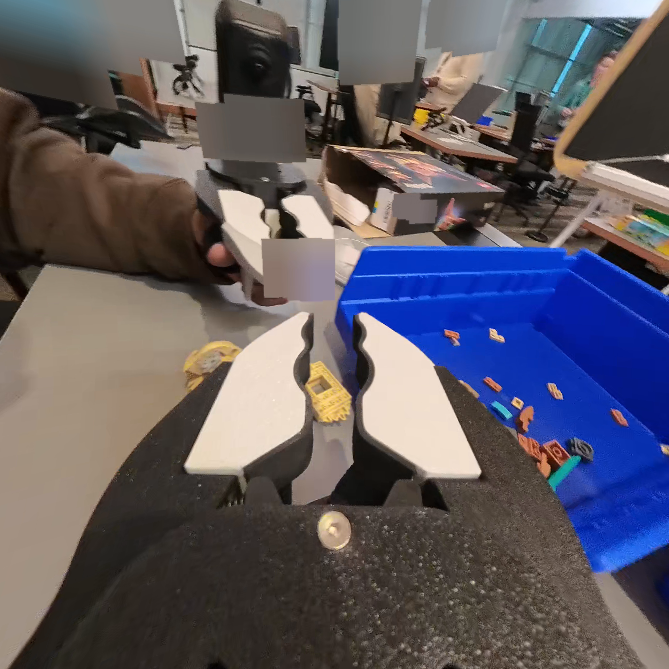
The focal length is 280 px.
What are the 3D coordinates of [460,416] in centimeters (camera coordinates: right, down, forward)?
(3.5, 2.3, 7.7)

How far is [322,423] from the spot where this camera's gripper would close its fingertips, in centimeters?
11.1

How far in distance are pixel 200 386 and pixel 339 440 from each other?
15.3 centimetres

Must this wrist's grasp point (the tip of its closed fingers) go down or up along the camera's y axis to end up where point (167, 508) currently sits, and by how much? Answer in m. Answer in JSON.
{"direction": "down", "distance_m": 0.043}

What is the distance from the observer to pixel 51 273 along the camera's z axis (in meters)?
0.29

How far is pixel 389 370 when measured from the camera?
93 millimetres

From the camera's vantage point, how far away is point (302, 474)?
194 mm

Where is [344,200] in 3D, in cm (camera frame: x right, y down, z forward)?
(1.9, -24.2, 50.5)

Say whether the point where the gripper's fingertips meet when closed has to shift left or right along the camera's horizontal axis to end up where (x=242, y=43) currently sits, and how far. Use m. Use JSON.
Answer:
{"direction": "left", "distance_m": 0.054}

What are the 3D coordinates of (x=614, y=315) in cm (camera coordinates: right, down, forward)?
(29.3, -2.0, 29.4)

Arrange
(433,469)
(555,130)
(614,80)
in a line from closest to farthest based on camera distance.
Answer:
(433,469), (614,80), (555,130)

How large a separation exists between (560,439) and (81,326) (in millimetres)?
437

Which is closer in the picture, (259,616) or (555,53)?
(259,616)

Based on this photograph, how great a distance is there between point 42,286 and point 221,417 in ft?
1.08

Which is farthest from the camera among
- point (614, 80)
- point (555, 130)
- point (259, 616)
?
point (555, 130)

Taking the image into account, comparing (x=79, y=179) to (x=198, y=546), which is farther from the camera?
(x=79, y=179)

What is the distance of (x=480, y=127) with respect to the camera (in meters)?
3.95

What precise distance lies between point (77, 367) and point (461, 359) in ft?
1.14

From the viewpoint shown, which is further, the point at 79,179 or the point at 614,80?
the point at 614,80

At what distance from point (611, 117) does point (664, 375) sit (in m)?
0.36

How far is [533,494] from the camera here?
0.197 ft

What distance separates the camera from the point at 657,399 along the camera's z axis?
10.54 inches

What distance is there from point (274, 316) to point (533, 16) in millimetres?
7852

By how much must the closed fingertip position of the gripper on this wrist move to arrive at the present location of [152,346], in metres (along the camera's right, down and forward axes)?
(-0.160, 0.019, 0.102)

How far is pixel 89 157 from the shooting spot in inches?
10.67

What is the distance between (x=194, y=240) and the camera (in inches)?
10.51

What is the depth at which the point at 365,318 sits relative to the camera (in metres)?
0.12
